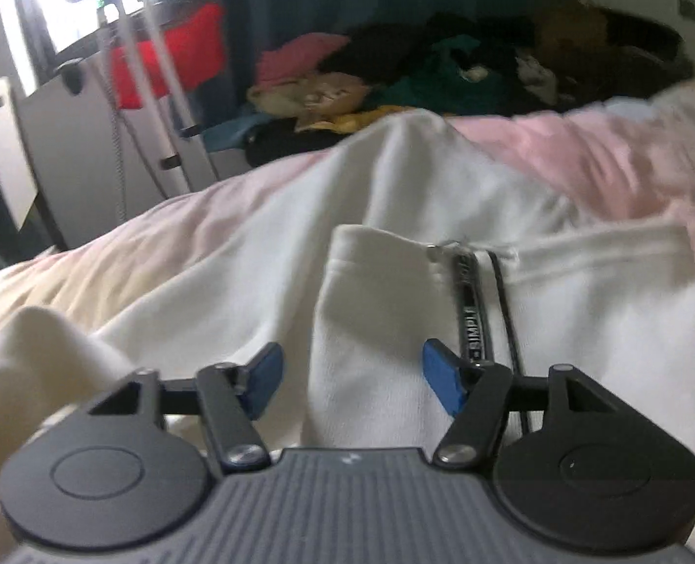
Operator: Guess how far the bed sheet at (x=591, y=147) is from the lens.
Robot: approximately 0.267 meters
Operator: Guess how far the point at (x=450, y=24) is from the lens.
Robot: approximately 1.090 meters
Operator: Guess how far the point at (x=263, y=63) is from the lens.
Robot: approximately 1.016 meters
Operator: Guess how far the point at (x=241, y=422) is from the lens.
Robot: approximately 0.070 meters
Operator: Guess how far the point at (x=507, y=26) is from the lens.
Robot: approximately 1.205 meters
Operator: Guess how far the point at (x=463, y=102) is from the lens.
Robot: approximately 0.843 meters
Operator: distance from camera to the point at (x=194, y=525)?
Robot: approximately 0.040 meters
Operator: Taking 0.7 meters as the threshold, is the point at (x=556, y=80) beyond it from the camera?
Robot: yes
